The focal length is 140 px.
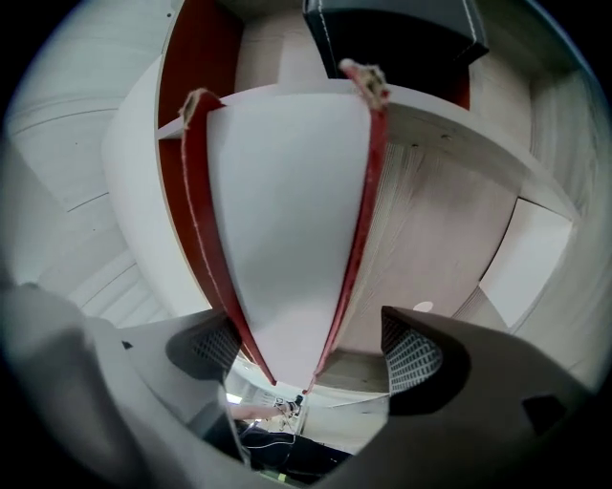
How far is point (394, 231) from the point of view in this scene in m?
0.214

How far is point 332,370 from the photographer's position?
1.296 feet

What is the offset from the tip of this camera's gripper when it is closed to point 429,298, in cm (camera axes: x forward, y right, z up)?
(14.3, 27.3, -7.5)

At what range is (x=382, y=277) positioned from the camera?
25.6 cm

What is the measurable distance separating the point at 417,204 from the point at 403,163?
6.6 centimetres

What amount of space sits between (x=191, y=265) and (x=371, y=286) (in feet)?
1.032

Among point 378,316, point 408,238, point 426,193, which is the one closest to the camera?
point 426,193

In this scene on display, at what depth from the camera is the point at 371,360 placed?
40.1 centimetres

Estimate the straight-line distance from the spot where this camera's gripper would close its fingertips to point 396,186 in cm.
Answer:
20.4

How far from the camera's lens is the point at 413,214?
194 mm

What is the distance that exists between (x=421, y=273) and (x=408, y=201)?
146 millimetres

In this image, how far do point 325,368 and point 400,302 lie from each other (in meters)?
0.365

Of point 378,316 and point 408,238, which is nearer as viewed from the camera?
point 408,238

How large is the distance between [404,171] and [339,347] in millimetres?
511

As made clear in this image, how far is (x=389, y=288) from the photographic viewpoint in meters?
0.263

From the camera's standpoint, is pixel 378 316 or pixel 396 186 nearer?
pixel 396 186

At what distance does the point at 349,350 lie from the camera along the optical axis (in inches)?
16.12

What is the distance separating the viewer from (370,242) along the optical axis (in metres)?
0.232

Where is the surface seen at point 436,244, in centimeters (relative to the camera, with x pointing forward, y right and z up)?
(20.2, 22.2, -0.8)

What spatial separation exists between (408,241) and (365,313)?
20.0 centimetres

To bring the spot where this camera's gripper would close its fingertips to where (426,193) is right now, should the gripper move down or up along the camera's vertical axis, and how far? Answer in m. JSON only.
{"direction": "up", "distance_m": 0.123}

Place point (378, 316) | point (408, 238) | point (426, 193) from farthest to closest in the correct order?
point (378, 316) → point (408, 238) → point (426, 193)

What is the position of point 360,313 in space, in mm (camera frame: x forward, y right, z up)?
(311, 125, -175)

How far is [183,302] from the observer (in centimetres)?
75.6

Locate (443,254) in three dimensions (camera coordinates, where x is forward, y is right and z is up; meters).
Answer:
(0.204, 0.243, -0.026)
